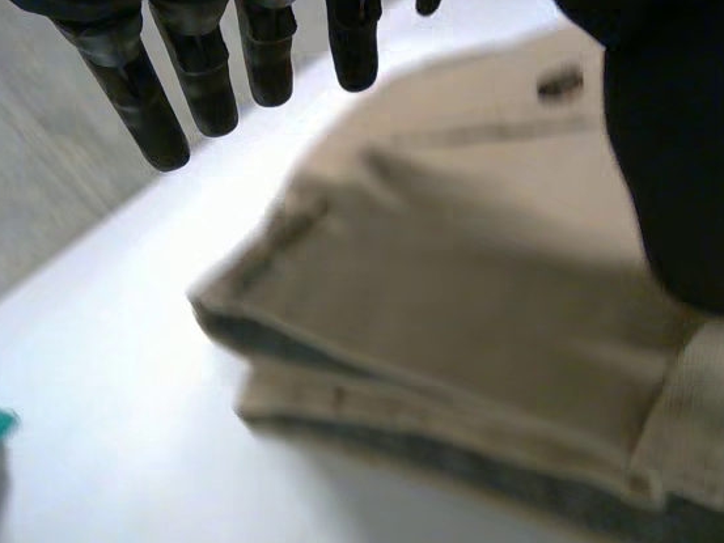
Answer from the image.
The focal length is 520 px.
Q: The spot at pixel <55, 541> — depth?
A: 8.4 inches
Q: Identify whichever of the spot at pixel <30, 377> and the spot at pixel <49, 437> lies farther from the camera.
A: the spot at pixel <30, 377>
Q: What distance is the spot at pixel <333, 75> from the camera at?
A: 23.6 inches
